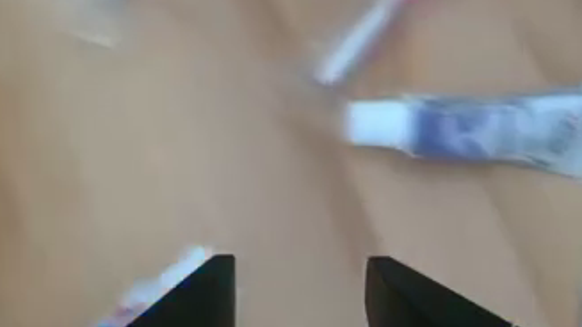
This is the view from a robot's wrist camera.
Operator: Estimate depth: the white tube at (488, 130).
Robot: It's 0.209 m away.
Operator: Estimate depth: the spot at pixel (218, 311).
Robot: It's 0.083 m away.
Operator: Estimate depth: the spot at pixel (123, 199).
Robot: It's 0.203 m away.
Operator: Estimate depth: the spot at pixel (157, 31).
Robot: It's 0.224 m away.
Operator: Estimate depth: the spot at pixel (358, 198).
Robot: It's 0.216 m away.
